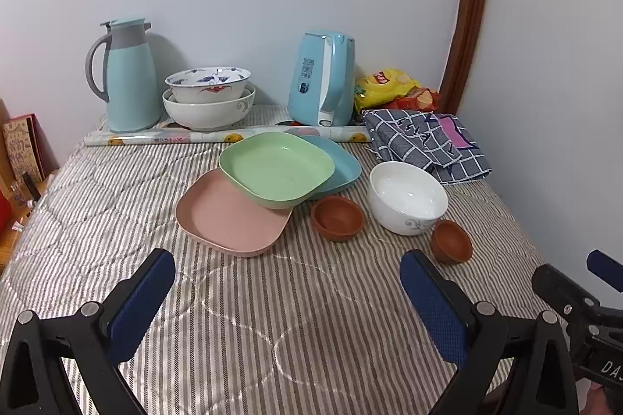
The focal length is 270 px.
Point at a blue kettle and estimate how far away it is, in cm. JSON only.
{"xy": [325, 70], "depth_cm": 48.6}
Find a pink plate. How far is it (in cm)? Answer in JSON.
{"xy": [213, 213], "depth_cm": 34.9}
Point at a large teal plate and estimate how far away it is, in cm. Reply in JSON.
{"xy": [347, 167], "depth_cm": 44.1}
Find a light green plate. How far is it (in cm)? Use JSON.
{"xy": [279, 169], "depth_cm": 39.2}
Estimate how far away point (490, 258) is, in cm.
31.5
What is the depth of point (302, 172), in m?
0.39
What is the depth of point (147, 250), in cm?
29.3
